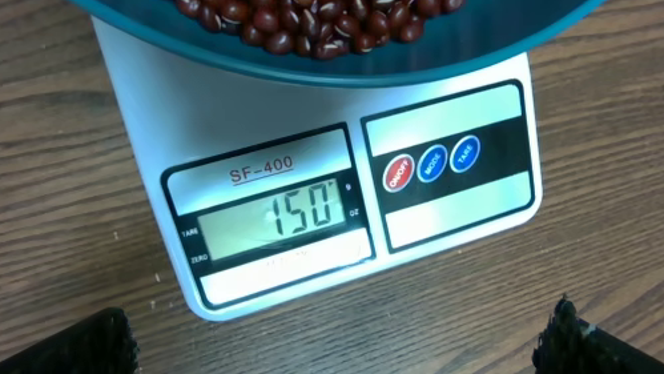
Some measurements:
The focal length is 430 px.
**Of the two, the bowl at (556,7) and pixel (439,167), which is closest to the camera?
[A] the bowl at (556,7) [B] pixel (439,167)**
A

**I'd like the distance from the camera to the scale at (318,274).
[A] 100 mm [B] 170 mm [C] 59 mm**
B

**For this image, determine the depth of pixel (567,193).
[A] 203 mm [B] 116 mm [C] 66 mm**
A

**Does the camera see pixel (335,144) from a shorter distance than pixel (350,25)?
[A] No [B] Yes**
A

